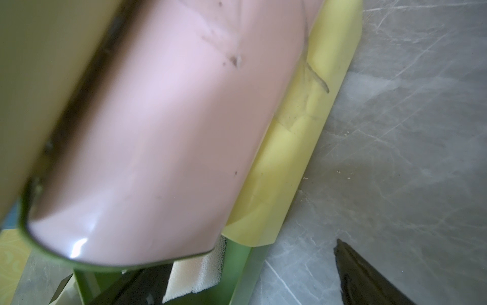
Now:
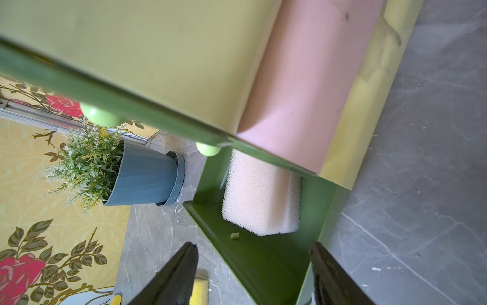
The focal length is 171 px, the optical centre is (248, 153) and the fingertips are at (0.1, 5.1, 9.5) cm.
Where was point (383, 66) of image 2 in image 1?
[308, 113]
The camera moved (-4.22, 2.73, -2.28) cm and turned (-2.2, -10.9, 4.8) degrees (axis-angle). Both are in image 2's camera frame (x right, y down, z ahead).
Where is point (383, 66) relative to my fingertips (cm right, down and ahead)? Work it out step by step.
Same point in image 1: (308, 113)
Lens distortion: small
Corrected for the turn = (308, 113) rotated by (2.2, 10.9, -4.8) degrees = (344, 95)
Shift in x = 344 - 383 = -39 px
Pixels from centre = 344 - 248 = 96 px
Depth = (focal length · move right - pixels from centre · move ahead) / shift = (171 · (-4.22) - 96 · (-2.28)) / (-39) = (-721.62 - (-218.88)) / (-39) = -502.74 / (-39) = 12.9 cm
Right of the camera ≈ 10.2 cm
Down from the camera ≈ -6.1 cm
From the fingertips = (right, down, depth) - fingertips = (10.2, -6.1, 12.9) - (0.1, 5.1, 9.5) = (10.1, -11.2, 3.4) cm
Would the fingertips close on that exact spot? no
